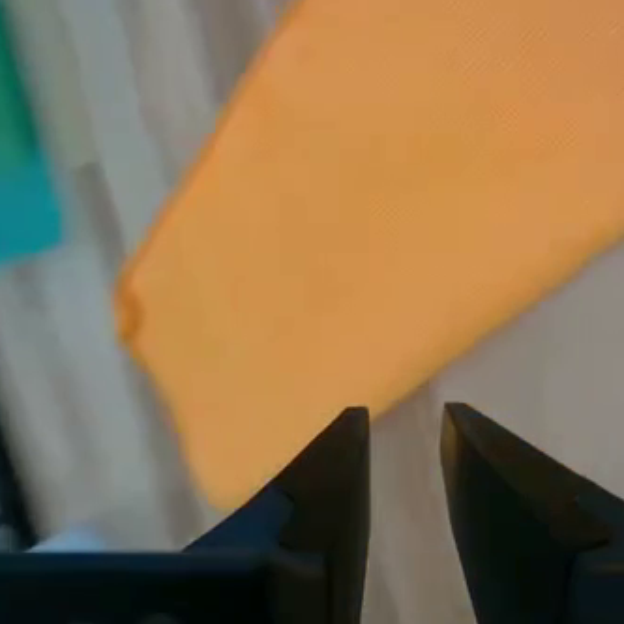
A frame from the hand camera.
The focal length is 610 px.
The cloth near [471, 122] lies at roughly 20 cm from the camera.
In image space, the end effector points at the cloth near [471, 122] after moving up.
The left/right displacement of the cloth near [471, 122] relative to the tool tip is 3 cm right.
